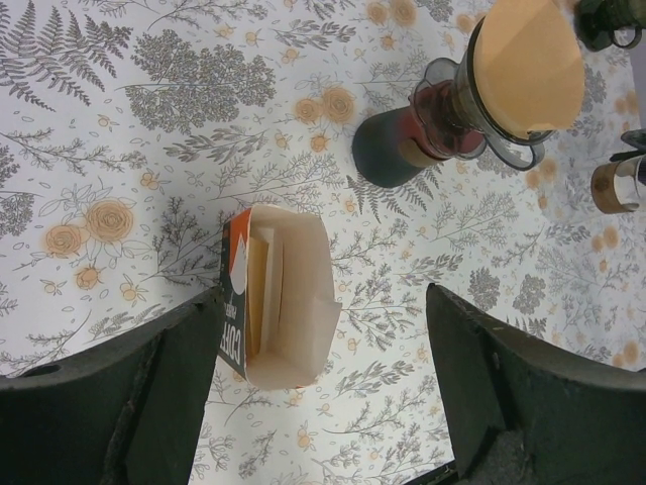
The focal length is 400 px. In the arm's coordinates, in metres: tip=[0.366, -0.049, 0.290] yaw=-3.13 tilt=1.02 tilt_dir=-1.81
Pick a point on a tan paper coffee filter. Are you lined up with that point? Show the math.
Tan paper coffee filter: pixel (528, 63)
Spot straight below the gripper: (244, 290)
Offset right in the image ≈ 0.182 m
Offset up in the image ≈ 0.166 m
Image right, in the arm's axes = (cos(yaw), sin(yaw)) = (cos(-3.13), sin(-3.13)) = (-1.000, -0.012)
Image up, in the arm's axes = (-sin(yaw), cos(yaw)) = (0.012, -1.000)
Move = offset right × image right + offset up × image up = 0.182 × (-1.000, -0.012) + 0.166 × (0.012, -1.000) = (-0.180, -0.168) m
Goal = tip + move = (0.366, -0.049) + (-0.180, -0.168) = (0.186, -0.217) m
Length of the move = √((-0.180)² + (-0.168)²) = 0.246 m
Lined up (within 0.02 m)? 0.246 ≥ 0.02, so no
